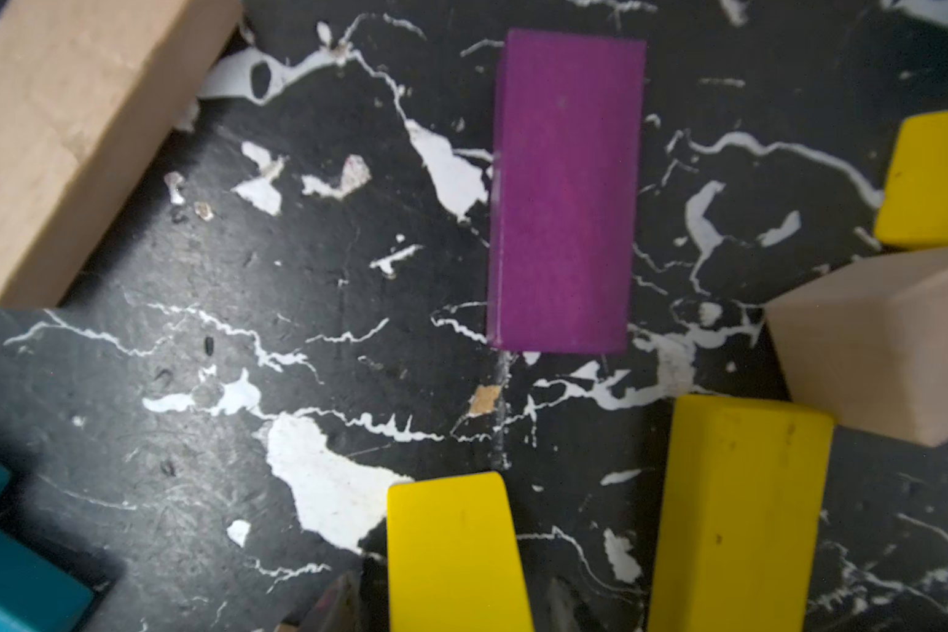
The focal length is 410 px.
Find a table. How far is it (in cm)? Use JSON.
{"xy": [186, 387], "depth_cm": 9.5}
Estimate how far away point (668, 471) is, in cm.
10.3
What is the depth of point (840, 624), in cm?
11.3
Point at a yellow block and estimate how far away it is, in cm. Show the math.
Position in the image: (458, 546)
Endpoints: (388, 587), (521, 567)
Apparent size = √((521 - 388)² + (587 - 567)²) = 134 px
True size ≈ 2.7 cm
Distance from the camera = focal length × true size / apparent size = 410 × 2.7 / 134 = 8.3 cm
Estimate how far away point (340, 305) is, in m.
0.096
